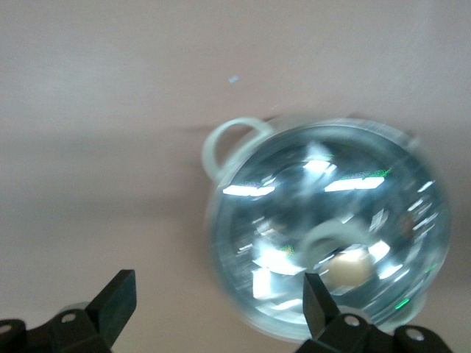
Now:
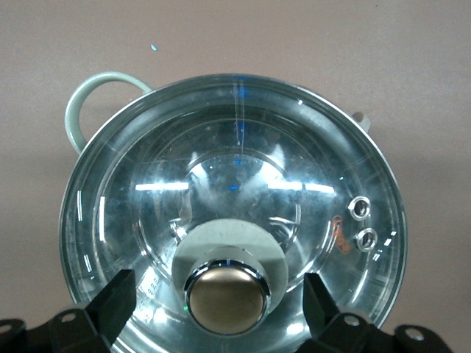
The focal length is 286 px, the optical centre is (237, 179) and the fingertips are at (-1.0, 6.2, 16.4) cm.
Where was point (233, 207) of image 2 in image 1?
[329, 211]
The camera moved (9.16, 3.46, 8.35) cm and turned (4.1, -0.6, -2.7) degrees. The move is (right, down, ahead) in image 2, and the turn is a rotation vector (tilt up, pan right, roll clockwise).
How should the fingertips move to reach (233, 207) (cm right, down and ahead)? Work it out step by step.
Match in image 1: (329, 211)
Lens distortion: small
With the camera's turn undone = (329, 211) rotated by (-4.1, 0.6, 2.7) degrees = (331, 237)
Parallax in x = 331 − 233 = 98 px
Pixels from centre = 331 − 237 = 94 px
Depth = (focal length × move right − pixels from centre × move ahead) / parallax = (286 × 9.16 − 94 × 8.35) / 98 = (2619.76 − 784.9) / 98 = 1834.86 / 98 = 18.7 cm
Right of the camera = (x − centre x) × depth / focal length = (233 − 237) × 18.7 / 286 = -0.3 cm
Down from the camera = (y − centre y) × depth / focal length = (207 − 179) × 18.7 / 286 = 1.8 cm
From the fingertips = (right, down, depth) − fingertips = (-0.3, 1.8, 18.7) − (-1.0, 6.2, 16.4) = (0.7, -4.4, 2.3) cm
Between the fingers? no
